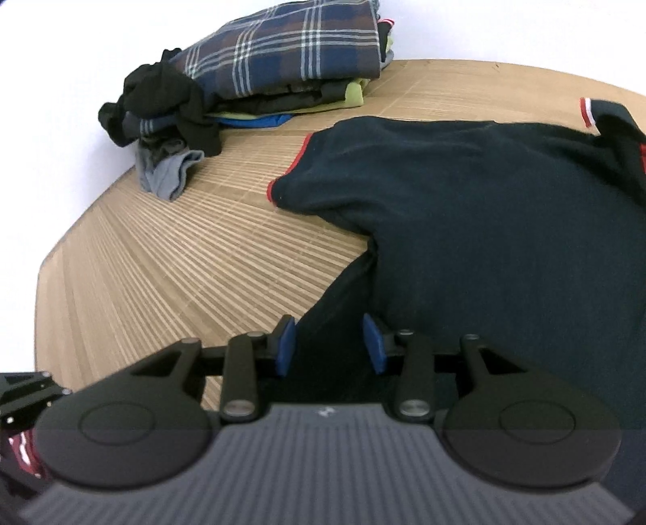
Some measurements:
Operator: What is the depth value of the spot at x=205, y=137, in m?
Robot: Looks like 0.466m.
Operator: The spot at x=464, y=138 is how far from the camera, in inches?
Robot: Estimated at 10.6in.
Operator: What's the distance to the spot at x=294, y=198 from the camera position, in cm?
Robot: It's 27.5cm away.
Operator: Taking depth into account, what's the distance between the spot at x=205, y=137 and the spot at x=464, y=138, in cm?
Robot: Close to 41.5cm.
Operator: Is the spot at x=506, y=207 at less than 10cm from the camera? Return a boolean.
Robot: false
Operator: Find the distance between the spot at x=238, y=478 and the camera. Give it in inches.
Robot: 1.5in, roughly.
